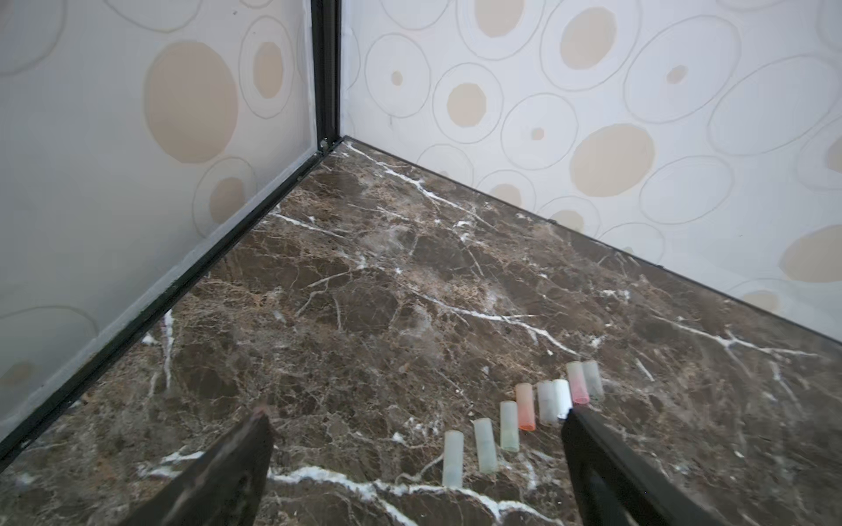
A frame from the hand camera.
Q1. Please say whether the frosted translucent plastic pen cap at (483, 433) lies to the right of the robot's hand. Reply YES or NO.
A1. YES

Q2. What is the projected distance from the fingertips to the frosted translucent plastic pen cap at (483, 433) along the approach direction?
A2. About 0.099 m, forward only.

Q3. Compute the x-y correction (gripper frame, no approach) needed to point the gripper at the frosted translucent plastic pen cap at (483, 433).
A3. Move 0.056 m to the right and 0.145 m down.

